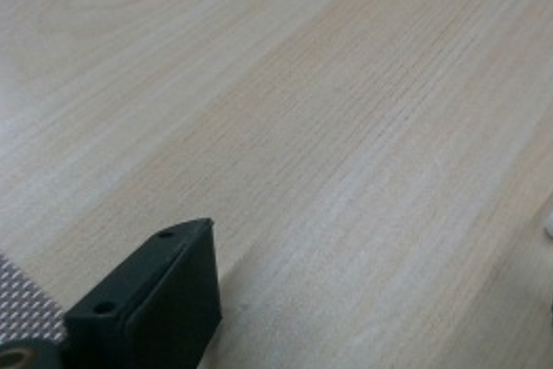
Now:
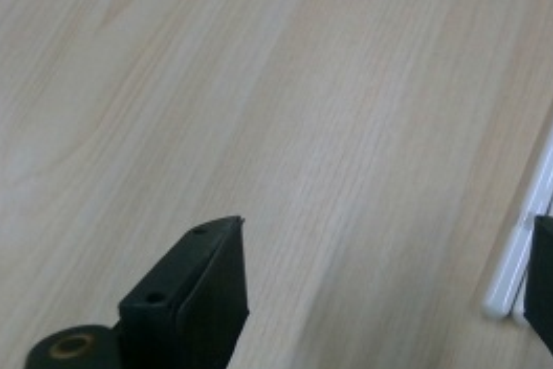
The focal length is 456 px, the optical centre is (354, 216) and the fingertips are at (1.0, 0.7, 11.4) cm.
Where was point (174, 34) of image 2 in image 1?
out of view
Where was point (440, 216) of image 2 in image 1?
[511, 134]
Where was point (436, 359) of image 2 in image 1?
[478, 275]
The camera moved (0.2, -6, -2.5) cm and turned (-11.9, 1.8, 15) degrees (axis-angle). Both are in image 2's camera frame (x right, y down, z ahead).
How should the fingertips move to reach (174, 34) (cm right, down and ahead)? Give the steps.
In image 1: out of view, so can't triangulate
Depth ≈ 17.6 cm
Right of the camera = (x - centre x) · depth / focal length = (174 - 354) · 17.6 / 456 = -6.9 cm
Down from the camera = (y - centre y) · depth / focal length = (34 - 216) · 17.6 / 456 = -7.0 cm
From the fingertips = (right, down, depth) - fingertips = (-6.9, -7.0, 17.6) - (1.0, 0.7, 11.4) = (-7.9, -7.7, 6.2) cm
Would closing now pinch that exact spot? no
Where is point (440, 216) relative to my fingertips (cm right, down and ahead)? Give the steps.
In image 1: (511, 134)
Lens distortion: small
Corrected for the turn = (511, 134) rotated by (11.9, -1.8, -15) degrees = (465, -6)
Shift in y = -6 - 216 = -222 px
Pixels from centre = -6 - 216 = -222 px
Depth = (focal length · move down - pixels from centre · move ahead) / shift = (456 · (-6) - (-222) · (-2.5)) / (-222) = (-2736 - 555) / (-222) = -3291 / (-222) = 14.8 cm
Right of the camera = (x - centre x) · depth / focal length = (440 - 354) · 14.8 / 456 = 2.8 cm
Down from the camera = (y - centre y) · depth / focal length = (216 - 216) · 14.8 / 456 = 0.0 cm
From the fingertips = (right, down, depth) - fingertips = (2.8, 0.0, 14.8) - (1.0, 0.7, 11.4) = (1.8, -0.7, 3.4) cm
Would closing now pinch that exact spot? no
